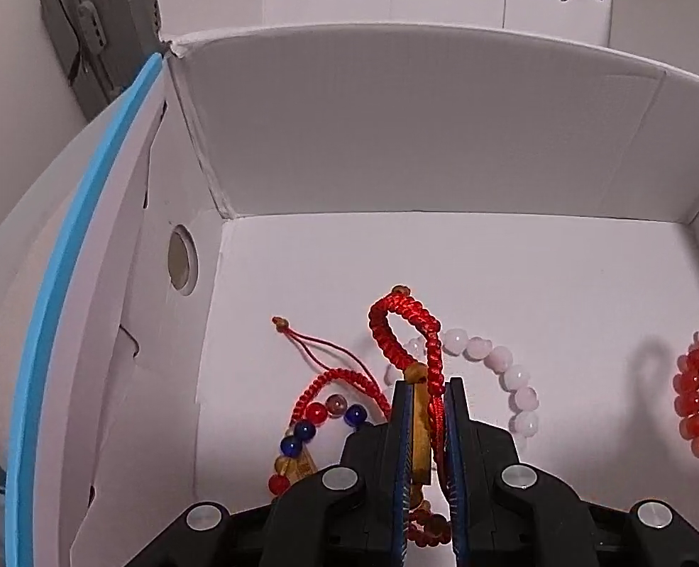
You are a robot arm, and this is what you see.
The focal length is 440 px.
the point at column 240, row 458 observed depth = 8 inches.
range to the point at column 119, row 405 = 5 inches.
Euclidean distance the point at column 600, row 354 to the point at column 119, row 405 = 9 inches.
